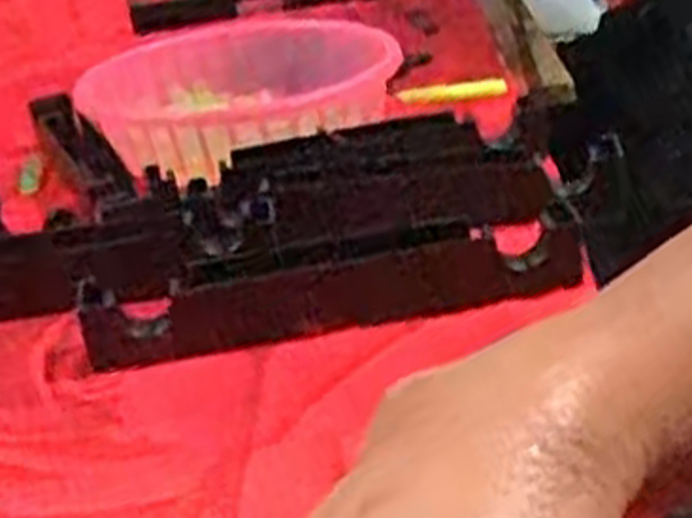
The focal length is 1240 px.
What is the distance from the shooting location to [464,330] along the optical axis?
480 millimetres

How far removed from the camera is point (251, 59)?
0.750m

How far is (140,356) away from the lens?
48.3 cm

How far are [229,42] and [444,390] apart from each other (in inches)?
21.32

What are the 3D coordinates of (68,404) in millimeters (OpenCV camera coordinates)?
(-103, 54, 469)

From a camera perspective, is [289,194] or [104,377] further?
[289,194]

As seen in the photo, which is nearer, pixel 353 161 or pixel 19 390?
pixel 19 390

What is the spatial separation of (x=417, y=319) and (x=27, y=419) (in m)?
0.150

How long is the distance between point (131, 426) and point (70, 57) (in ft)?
1.808

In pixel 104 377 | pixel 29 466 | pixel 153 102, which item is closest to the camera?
pixel 29 466

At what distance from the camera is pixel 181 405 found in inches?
17.60

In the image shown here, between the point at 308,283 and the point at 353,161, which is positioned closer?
the point at 308,283

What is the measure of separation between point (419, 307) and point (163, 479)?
12.9 centimetres

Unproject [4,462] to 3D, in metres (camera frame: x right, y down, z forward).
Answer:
(-0.116, 0.069, 0.431)

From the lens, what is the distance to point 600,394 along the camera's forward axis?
0.215 m

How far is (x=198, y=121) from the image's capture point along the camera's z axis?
58.3 centimetres

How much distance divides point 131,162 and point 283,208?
0.117m

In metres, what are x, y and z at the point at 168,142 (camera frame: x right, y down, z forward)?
(-0.084, -0.056, 0.599)

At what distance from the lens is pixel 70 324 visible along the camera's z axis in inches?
20.04

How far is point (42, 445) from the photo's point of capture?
1.439 feet

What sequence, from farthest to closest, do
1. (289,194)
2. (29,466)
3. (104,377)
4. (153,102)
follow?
(153,102)
(289,194)
(104,377)
(29,466)

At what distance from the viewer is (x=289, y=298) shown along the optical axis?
48.1cm

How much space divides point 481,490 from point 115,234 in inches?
14.11
